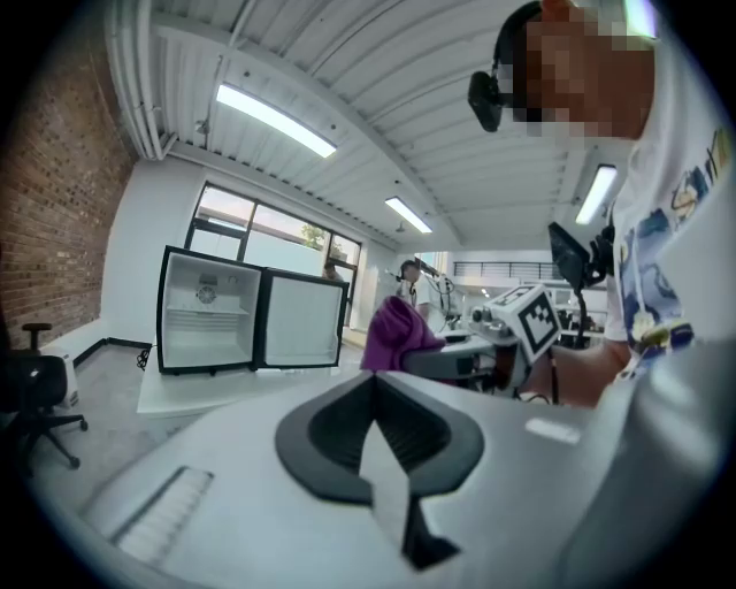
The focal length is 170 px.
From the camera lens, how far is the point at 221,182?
6.135ft

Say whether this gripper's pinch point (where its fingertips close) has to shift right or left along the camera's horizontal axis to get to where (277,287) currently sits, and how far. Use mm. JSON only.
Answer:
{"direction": "left", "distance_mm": 376}

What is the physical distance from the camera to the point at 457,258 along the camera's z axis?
12.619ft

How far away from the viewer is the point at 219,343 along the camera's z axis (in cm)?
65.9

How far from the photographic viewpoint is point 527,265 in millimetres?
2858

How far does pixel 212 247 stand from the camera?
2018mm

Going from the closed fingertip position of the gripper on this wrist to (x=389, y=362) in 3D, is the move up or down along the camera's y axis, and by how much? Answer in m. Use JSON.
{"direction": "down", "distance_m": 0.028}

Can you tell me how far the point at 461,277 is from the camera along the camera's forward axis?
12.276 feet

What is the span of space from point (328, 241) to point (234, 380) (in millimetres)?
3391

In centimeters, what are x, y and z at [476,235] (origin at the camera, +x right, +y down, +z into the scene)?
(228.0, -112.3, 324.1)

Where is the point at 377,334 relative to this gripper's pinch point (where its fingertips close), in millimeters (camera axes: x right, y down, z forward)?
(2, -3, 77)

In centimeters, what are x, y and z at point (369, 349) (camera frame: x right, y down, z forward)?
(0.1, 6.9, 18.9)

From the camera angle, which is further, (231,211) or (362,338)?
(231,211)

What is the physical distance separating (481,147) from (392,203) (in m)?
1.231

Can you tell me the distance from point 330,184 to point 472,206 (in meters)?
2.244

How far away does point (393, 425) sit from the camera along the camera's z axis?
0.084m

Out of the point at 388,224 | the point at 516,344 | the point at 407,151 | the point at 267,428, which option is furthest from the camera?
the point at 388,224

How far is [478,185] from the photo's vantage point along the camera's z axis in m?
1.872

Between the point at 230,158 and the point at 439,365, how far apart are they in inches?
125.51

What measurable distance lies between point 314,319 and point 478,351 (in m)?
0.683

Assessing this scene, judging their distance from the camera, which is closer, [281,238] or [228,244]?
[228,244]

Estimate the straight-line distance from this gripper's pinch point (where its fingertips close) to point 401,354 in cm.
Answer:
7.6

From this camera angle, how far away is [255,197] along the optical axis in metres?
2.379

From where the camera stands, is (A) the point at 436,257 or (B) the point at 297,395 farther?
(A) the point at 436,257

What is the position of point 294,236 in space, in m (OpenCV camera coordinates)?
(-1.407, -0.989, 3.081)

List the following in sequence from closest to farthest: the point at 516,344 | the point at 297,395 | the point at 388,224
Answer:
the point at 297,395 < the point at 516,344 < the point at 388,224

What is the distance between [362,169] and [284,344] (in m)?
2.268
